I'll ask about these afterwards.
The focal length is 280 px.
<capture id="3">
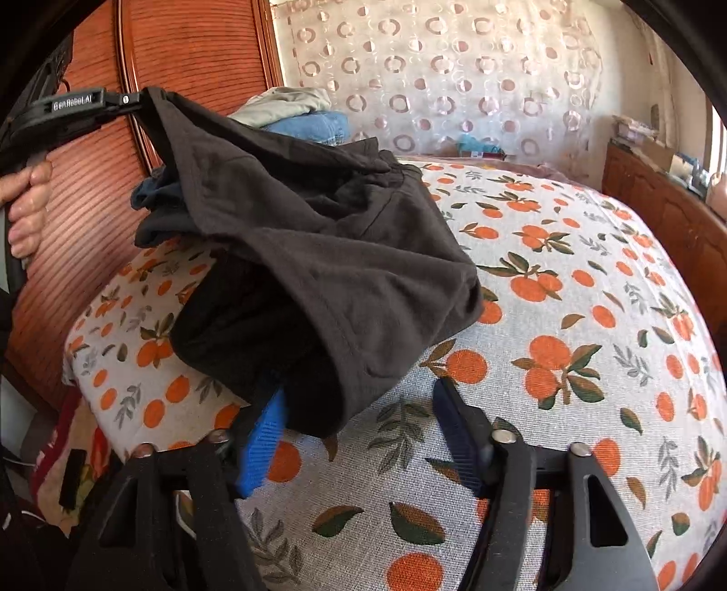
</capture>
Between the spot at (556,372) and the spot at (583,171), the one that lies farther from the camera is the spot at (583,171).
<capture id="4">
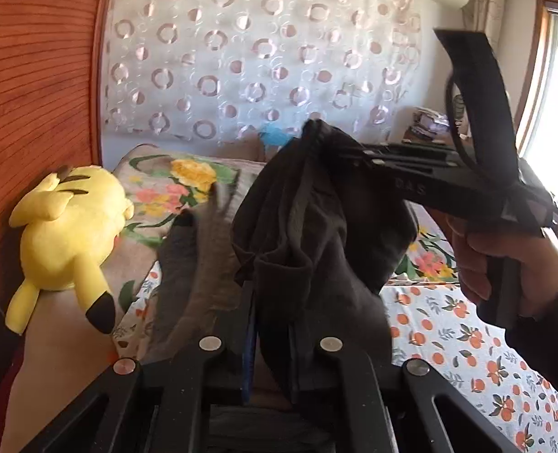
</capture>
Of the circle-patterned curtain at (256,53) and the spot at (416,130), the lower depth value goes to the circle-patterned curtain at (256,53).
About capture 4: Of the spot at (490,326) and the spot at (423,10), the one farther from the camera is the spot at (423,10).
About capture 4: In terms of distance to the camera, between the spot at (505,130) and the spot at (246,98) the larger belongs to the spot at (246,98).
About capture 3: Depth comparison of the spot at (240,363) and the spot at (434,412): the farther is the spot at (240,363).
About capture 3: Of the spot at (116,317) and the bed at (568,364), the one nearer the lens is the bed at (568,364).
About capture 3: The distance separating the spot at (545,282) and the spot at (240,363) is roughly 173 mm.
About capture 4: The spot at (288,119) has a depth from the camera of 1855 mm.
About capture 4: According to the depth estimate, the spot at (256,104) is 1753 mm from the camera.
